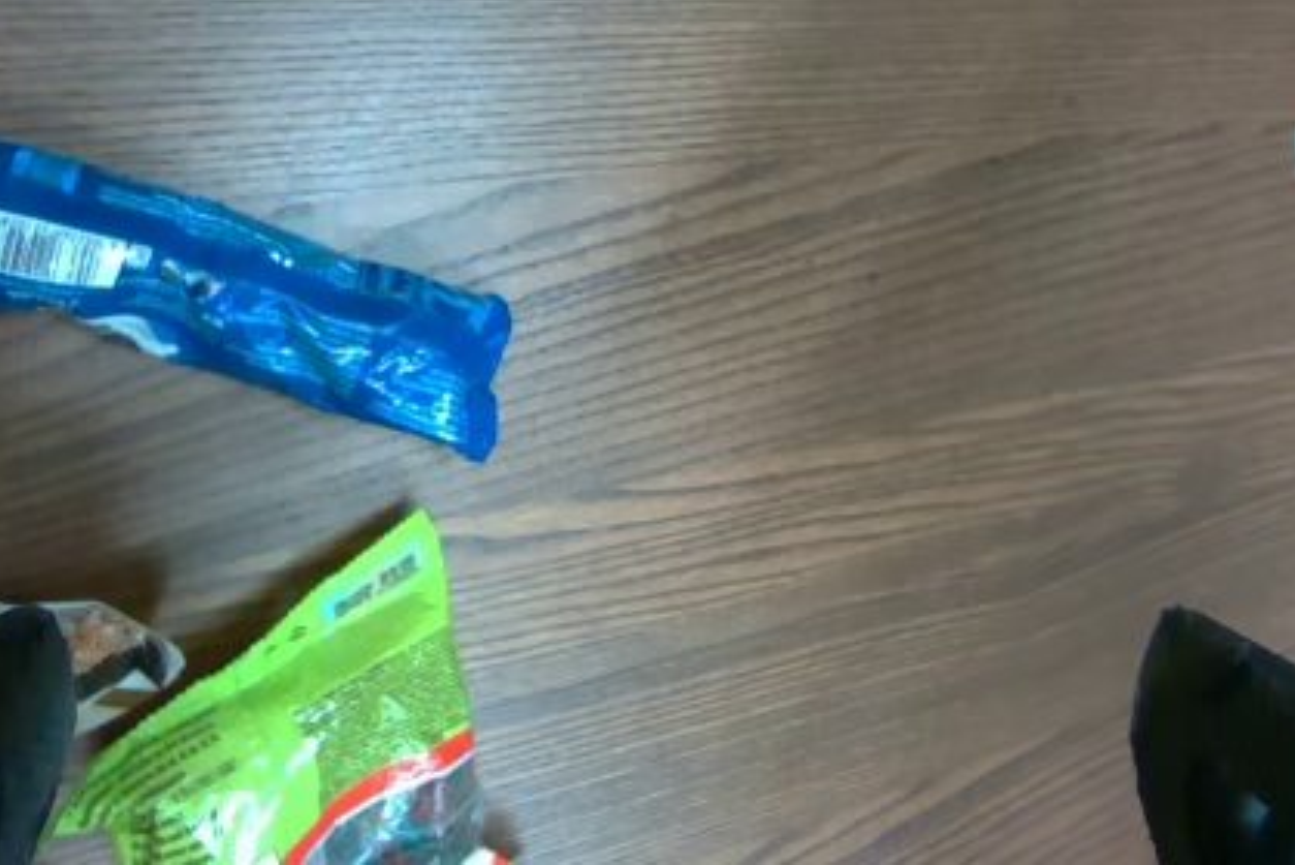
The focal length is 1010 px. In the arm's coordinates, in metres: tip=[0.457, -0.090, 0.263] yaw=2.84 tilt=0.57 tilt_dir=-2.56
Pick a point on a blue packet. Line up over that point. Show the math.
Blue packet: pixel (29, 230)
Spot straight below the gripper: (292, 391)
Error right in the picture ≈ -0.075 m
Error up in the picture ≈ 0.049 m
Picture right, in the arm's axes = (cos(yaw), sin(yaw)) = (cos(2.84), sin(2.84)) = (-0.955, 0.297)
Picture up, in the arm's axes = (-sin(yaw), cos(yaw)) = (-0.297, -0.955)
Move = error right · picture right + error up · picture up = -0.075 · (-0.955, 0.297) + 0.049 · (-0.297, -0.955) = (0.057, -0.069) m
Target = tip + move = (0.457, -0.090) + (0.057, -0.069) = (0.514, -0.159) m
Length of the move = √(0.057² + (-0.069)²) = 0.089 m
Lined up before moving (within 0.02 m)? 0.089 ≥ 0.02, so no
